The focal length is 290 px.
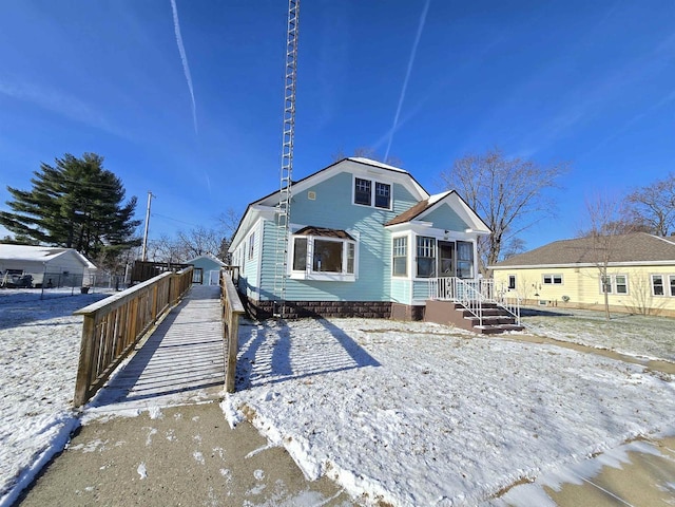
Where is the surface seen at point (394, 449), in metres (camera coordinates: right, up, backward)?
(0.49, -1.67, -2.51)

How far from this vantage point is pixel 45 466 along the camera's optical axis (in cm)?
215

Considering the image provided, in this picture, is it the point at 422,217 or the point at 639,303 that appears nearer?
the point at 422,217

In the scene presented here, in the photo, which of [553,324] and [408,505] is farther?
[553,324]

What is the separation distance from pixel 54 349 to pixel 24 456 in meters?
3.92

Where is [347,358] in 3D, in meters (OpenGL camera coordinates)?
(0.18, -1.84, -5.15)

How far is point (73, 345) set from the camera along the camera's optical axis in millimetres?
5348

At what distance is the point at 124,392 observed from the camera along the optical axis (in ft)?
11.3

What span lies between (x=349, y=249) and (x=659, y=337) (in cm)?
946

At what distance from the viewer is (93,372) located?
3.31 metres

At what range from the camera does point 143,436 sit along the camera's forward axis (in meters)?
2.61

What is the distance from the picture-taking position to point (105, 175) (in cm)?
3016

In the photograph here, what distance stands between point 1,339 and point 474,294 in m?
11.3

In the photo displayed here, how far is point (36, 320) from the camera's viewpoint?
25.2 ft

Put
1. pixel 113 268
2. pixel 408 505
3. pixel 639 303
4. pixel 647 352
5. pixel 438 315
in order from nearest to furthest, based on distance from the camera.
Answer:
pixel 408 505, pixel 647 352, pixel 438 315, pixel 639 303, pixel 113 268

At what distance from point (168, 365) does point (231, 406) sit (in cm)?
176

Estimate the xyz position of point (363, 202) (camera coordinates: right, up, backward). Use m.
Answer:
(0.92, 1.82, -10.43)

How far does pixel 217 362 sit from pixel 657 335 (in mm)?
12398

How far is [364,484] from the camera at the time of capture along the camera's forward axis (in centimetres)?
205

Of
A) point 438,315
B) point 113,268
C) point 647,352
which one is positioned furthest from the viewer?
point 113,268

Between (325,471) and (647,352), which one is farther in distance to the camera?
(647,352)

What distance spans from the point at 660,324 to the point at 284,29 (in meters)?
17.6

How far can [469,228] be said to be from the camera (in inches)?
435
